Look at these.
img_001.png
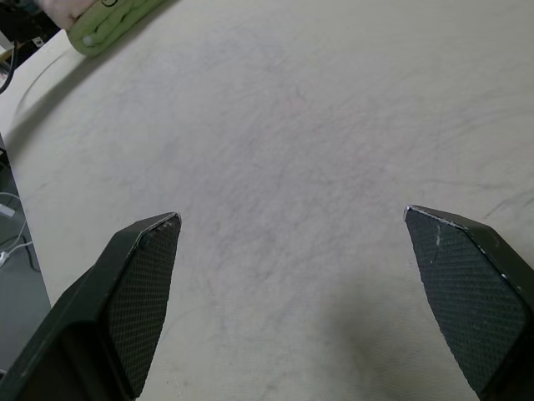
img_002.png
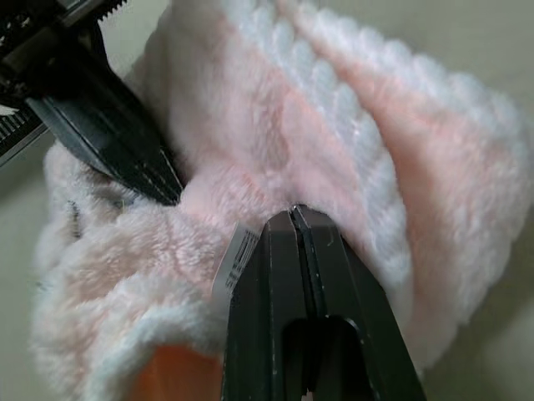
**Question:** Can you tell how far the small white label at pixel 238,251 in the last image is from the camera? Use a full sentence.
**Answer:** The distance from the camera to the small white label at pixel 238,251 in the last image is 8.7 cm.

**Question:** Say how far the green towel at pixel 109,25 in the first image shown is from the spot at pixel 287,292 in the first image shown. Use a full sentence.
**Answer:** The distance separating the green towel at pixel 109,25 in the first image shown and the spot at pixel 287,292 in the first image shown is roughly 41.0 cm.

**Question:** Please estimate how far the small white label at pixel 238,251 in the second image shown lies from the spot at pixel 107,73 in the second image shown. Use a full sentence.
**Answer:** The small white label at pixel 238,251 in the second image shown and the spot at pixel 107,73 in the second image shown sit about 8.1 cm from each other.

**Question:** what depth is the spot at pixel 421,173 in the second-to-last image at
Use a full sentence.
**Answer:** The depth of the spot at pixel 421,173 in the second-to-last image is 12.8 cm.

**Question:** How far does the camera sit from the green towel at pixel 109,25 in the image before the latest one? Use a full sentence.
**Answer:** The z-distance from the camera to the green towel at pixel 109,25 in the image before the latest one is 39.3 cm.

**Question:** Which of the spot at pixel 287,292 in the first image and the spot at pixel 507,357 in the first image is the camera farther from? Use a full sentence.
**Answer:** Seen from the camera, of the spot at pixel 287,292 in the first image and the spot at pixel 507,357 in the first image the further one is the spot at pixel 287,292 in the first image.

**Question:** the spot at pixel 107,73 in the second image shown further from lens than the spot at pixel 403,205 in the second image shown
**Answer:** yes

